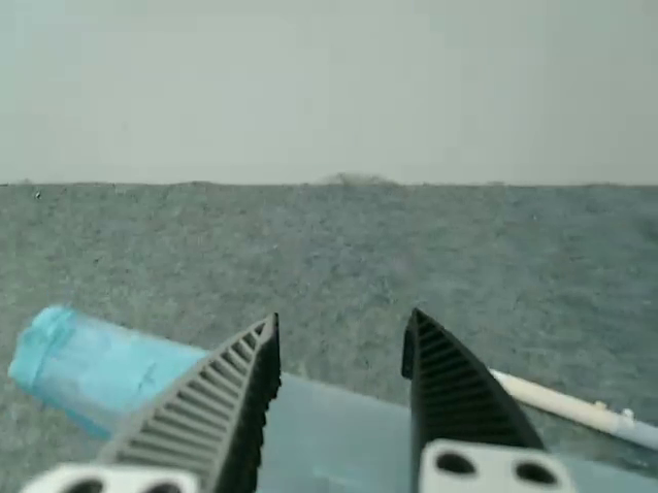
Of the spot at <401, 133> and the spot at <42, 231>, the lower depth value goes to the spot at <42, 231>.
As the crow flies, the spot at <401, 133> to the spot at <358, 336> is 247 mm.
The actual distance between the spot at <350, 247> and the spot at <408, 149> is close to 168 mm.
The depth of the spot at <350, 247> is 362 mm.
